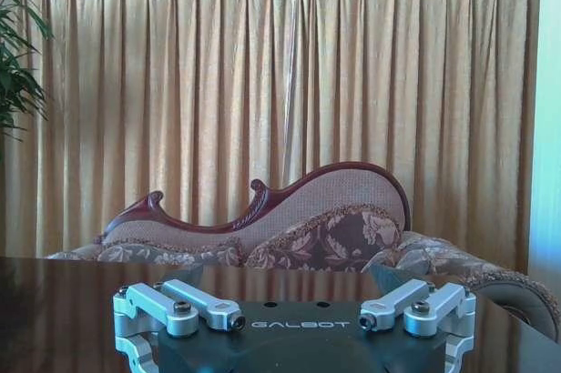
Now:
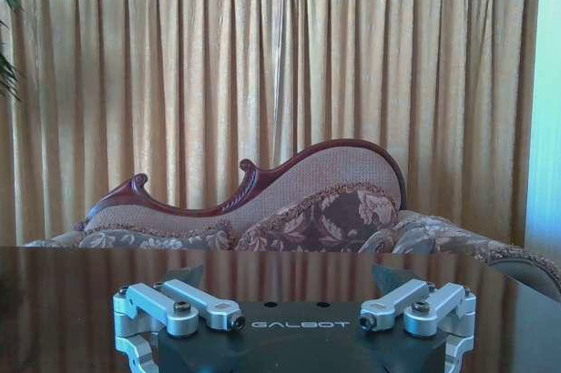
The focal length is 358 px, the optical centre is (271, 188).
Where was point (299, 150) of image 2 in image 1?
[307, 171]
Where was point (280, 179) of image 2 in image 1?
[288, 199]
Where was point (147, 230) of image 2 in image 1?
[162, 245]
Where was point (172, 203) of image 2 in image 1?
[185, 219]
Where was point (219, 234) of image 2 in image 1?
[229, 250]
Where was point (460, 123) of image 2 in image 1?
[465, 147]
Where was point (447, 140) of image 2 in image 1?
[452, 163]
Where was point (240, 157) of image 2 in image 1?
[251, 177]
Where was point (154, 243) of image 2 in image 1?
[168, 257]
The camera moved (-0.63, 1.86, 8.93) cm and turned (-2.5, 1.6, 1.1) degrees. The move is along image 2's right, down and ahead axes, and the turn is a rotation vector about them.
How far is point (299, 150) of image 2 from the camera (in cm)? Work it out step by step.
Match in image 1: (307, 171)
Lens distortion: small
With the camera's turn undone = (307, 171) rotated by (2.5, -1.6, -1.1) degrees = (297, 155)
Parallax in y = 155 - 150 = 5 px, too small to triangulate
Depth ≈ 234.9 cm
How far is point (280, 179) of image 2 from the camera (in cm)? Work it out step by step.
Match in image 1: (288, 199)
Lens distortion: small
With the camera's turn undone = (288, 199) rotated by (2.5, -1.6, -1.1) degrees = (278, 183)
Parallax in y = 183 - 179 = 4 px, too small to triangulate
Depth ≈ 183.1 cm
